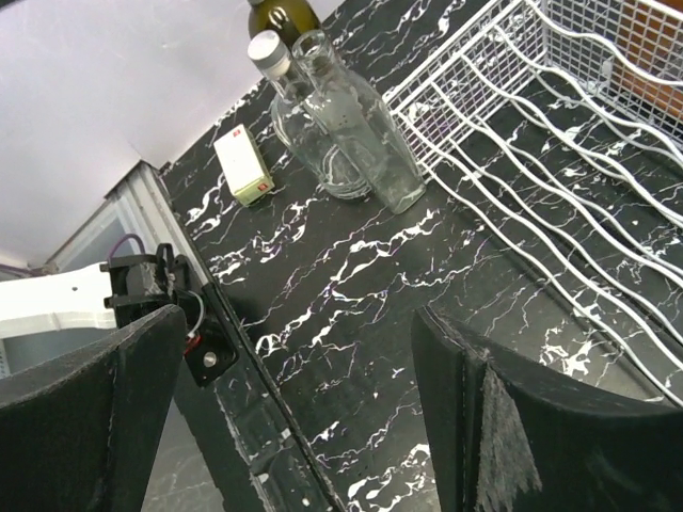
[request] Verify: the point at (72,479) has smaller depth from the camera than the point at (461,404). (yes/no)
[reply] Yes
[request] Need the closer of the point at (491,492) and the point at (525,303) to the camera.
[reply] The point at (491,492)
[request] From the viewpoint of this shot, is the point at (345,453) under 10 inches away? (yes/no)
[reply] No
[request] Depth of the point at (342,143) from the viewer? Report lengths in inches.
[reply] 18.1 inches
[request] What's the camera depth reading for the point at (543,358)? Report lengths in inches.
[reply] 18.0 inches
